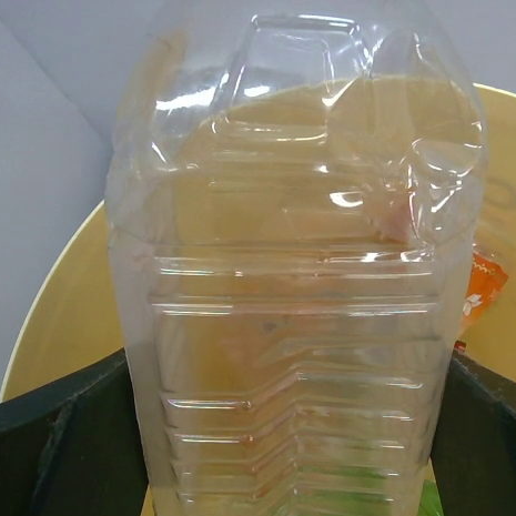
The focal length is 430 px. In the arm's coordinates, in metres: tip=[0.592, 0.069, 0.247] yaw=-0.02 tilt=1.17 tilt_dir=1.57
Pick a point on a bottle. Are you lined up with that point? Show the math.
Bottle: pixel (295, 176)
Where the gripper would land if lowered straight down: (295, 341)
Error right in the image: about 0.006 m
Error up in the image: about 0.023 m
Image right, in the arm's axes = (cos(yaw), sin(yaw)) = (cos(-0.02), sin(-0.02)) = (1.000, -0.020)
Image up, in the arm's axes = (-sin(yaw), cos(yaw)) = (0.020, 1.000)
Move = error right * image right + error up * image up = 0.006 * (1.000, -0.020) + 0.023 * (0.020, 1.000) = (0.006, 0.023) m
New position = tip + move = (0.592, 0.069) + (0.006, 0.023) = (0.598, 0.092) m
Distance to move = sqrt(0.006^2 + 0.023^2) = 0.024 m
Lined up (within 0.02 m)? 0.024 >= 0.02, so no
